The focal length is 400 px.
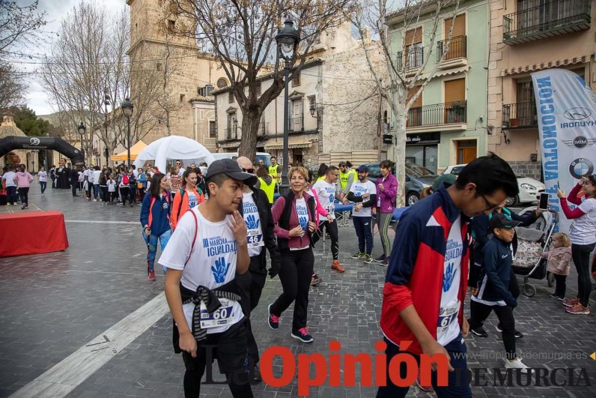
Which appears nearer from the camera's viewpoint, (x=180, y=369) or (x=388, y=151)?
(x=180, y=369)

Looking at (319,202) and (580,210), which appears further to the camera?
(319,202)

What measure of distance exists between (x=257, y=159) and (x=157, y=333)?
812 inches

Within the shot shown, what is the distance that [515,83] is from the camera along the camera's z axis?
2005 cm

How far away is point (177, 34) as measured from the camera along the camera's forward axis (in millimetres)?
14664

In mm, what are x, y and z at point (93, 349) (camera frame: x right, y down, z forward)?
(-2147, 1581, 4152)

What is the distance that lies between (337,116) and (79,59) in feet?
59.4

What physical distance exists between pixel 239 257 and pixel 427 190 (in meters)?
3.09

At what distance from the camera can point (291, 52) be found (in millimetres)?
9547

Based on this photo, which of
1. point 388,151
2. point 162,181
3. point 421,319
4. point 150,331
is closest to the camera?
point 421,319

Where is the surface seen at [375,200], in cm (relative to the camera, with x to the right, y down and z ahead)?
(146, 2, 748)

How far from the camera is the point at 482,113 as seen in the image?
21.0m

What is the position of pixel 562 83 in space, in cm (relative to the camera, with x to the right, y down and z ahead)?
(451, -197, 674)

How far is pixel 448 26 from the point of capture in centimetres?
2173

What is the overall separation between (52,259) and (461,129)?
2015 centimetres

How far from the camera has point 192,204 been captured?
20.2ft

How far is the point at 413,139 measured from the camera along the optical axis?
78.6 feet

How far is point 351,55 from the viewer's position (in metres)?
29.5

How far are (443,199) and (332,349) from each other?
2601 millimetres

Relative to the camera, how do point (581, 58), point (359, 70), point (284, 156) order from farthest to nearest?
point (359, 70) > point (581, 58) > point (284, 156)

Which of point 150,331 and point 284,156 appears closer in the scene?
point 150,331

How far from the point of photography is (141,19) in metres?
39.9

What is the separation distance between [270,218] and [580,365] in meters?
3.26
